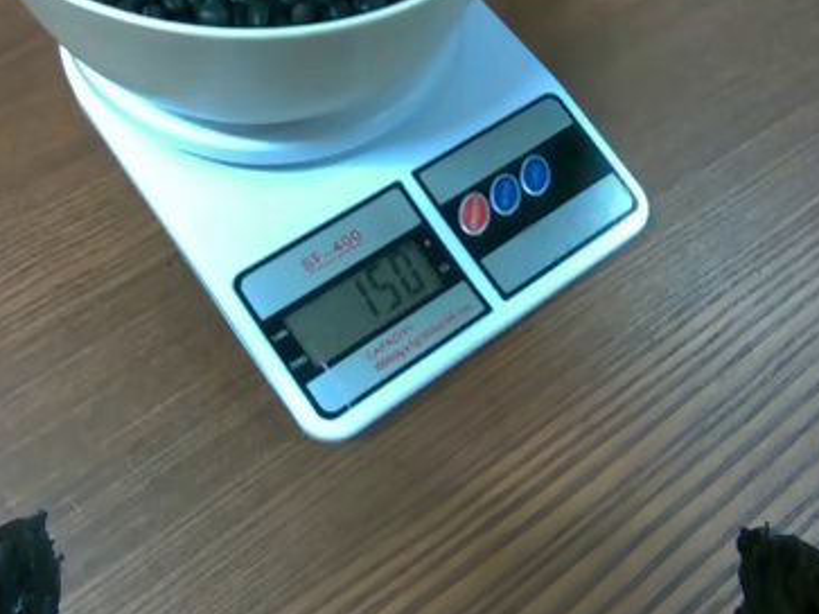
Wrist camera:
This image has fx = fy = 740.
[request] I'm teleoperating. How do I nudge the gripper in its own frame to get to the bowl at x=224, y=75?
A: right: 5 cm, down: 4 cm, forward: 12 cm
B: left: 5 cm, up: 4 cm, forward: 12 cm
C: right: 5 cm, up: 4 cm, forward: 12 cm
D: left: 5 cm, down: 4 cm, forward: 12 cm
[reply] B
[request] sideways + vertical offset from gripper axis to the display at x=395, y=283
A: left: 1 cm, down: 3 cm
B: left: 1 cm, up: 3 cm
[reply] A
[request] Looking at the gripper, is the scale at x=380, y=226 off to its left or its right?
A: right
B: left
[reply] B
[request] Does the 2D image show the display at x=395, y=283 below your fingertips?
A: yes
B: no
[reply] B
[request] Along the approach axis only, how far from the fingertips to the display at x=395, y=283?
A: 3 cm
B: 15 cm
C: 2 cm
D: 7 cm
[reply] B
